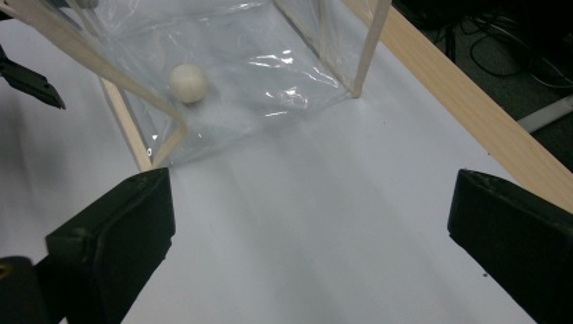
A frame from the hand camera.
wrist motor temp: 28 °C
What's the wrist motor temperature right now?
28 °C

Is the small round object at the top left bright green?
No, it's an off-white colour.

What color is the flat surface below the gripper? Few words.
Plain white

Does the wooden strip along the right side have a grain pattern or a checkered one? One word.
Grain

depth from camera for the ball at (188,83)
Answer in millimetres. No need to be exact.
306 millimeters

